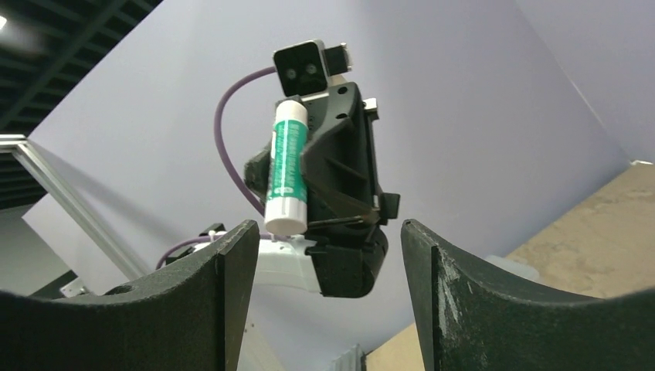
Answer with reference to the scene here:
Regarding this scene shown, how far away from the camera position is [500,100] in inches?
27.90

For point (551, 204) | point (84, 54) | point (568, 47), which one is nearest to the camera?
point (568, 47)

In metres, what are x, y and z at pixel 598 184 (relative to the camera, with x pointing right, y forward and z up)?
(0.572, 0.717, 0.012)

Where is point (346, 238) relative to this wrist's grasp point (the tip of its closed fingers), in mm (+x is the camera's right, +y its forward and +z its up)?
(15, 188, -22)

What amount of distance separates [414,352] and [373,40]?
25.64 inches

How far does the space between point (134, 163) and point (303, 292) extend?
516 mm

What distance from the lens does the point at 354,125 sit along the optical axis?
233mm

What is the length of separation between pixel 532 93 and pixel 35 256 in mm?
3466

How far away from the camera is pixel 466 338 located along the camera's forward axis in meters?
0.076

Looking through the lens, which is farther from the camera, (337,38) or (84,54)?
(84,54)

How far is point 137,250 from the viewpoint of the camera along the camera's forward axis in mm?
847

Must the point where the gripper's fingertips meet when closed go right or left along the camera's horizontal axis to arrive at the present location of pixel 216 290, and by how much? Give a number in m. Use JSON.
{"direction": "left", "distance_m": 0.031}

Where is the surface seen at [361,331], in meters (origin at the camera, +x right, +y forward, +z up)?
(0.068, 0.831, -0.352)

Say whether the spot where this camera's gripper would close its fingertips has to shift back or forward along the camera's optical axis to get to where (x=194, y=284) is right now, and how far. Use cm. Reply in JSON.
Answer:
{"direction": "back", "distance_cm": 6.4}

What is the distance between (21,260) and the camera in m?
2.592

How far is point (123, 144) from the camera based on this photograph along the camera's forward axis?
0.802 m

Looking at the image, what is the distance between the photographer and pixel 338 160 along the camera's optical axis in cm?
21.6

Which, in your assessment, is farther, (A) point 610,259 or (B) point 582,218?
(B) point 582,218

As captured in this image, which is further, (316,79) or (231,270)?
(316,79)

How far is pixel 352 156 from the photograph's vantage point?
233 millimetres

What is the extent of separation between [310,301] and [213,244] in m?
0.762

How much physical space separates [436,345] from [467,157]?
698mm

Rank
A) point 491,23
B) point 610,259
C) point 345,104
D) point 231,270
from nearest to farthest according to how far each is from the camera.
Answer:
1. point 231,270
2. point 345,104
3. point 610,259
4. point 491,23

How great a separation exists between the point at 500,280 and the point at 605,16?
649 mm

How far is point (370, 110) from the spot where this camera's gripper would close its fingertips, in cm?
14.3

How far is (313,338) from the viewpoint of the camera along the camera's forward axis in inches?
33.50

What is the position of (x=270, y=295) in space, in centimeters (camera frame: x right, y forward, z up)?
(-15.7, 83.6, -26.3)
